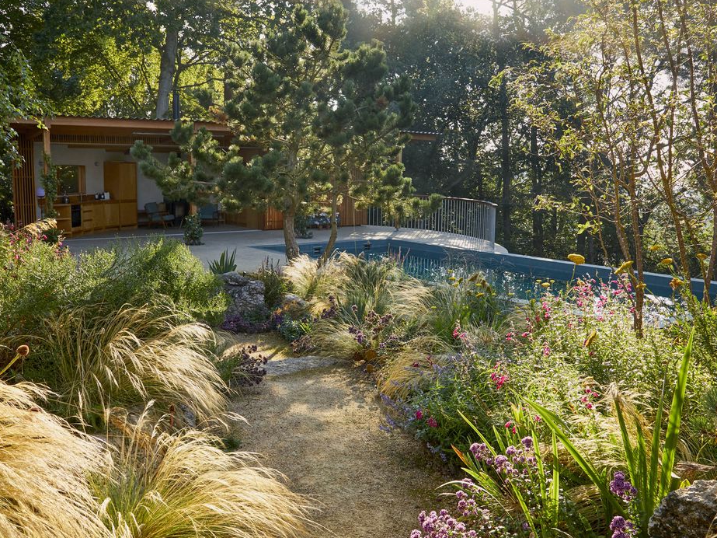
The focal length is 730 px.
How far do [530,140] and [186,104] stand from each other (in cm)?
1211

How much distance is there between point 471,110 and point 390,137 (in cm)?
1271

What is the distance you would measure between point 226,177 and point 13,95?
282cm

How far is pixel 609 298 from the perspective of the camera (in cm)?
462

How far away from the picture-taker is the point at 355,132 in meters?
9.54

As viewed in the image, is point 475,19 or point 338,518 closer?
point 338,518

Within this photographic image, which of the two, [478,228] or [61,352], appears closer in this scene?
[61,352]

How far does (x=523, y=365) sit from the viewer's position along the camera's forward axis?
4.10m

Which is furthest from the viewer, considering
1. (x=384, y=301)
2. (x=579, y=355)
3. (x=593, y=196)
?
(x=384, y=301)

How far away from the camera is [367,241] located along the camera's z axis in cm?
1512

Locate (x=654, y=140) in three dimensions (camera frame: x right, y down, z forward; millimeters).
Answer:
(1802, -783, 4433)

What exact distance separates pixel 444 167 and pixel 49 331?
2008cm

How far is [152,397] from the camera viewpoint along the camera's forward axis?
4.21 m

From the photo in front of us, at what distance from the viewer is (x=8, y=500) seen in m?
2.39

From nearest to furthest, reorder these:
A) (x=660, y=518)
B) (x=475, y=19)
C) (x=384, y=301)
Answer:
(x=660, y=518), (x=384, y=301), (x=475, y=19)

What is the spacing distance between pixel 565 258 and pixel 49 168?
51.1 ft

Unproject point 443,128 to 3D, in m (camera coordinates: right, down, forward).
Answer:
(2.71, -4.49, 23.29)

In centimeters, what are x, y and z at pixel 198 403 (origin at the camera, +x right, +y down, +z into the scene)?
(-96, 81, 434)

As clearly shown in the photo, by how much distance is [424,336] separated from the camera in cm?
574

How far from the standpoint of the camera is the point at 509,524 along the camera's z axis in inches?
111

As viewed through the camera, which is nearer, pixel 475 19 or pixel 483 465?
pixel 483 465

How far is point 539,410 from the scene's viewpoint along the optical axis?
241cm

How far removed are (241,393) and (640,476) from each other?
10.6ft
